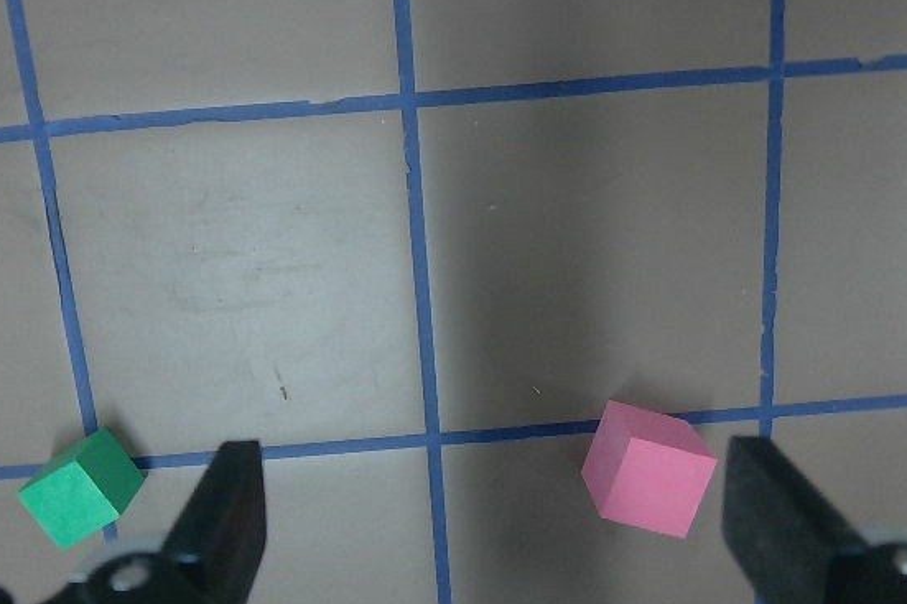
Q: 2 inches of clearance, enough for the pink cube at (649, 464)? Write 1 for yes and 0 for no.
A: 0
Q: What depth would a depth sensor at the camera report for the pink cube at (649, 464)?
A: I'd estimate 19.2 inches.
